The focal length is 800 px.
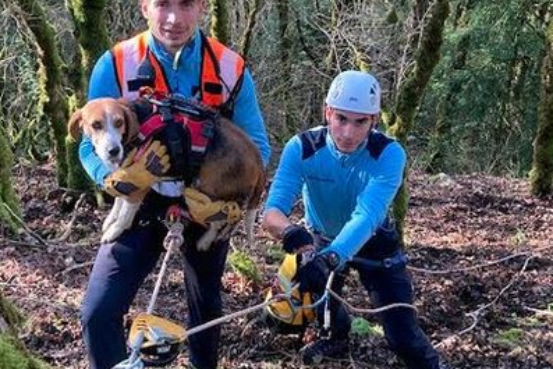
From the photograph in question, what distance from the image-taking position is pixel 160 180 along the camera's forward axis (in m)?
4.17

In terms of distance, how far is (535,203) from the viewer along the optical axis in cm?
1144

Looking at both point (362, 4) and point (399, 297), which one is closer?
point (399, 297)

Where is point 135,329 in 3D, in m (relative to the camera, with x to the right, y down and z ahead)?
(-0.59, 0.61, 3.36)

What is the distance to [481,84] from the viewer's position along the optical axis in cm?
2024

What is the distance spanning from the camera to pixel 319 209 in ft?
18.1

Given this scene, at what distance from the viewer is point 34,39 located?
9.99 m

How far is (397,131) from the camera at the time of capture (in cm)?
856

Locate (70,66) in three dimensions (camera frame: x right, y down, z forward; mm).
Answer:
(-2693, -1546, 10387)

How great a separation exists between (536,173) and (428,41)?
4302 mm

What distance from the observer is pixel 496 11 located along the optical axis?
19031 millimetres

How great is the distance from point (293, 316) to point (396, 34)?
1217 cm

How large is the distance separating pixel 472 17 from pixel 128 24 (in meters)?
9.16

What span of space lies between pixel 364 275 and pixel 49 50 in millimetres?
6108

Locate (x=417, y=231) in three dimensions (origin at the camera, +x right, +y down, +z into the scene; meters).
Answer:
(1.82, 0.61, 10.44)

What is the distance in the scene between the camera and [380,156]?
16.8 ft

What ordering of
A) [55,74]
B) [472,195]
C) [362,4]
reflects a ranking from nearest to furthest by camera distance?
[55,74] < [472,195] < [362,4]

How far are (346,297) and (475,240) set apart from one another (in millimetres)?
3122

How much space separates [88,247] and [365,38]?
8374mm

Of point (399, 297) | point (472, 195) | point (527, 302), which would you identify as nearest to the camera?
point (399, 297)

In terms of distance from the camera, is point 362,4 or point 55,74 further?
point 362,4

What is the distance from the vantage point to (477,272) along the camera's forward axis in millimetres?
8091

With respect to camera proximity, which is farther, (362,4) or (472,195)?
(362,4)
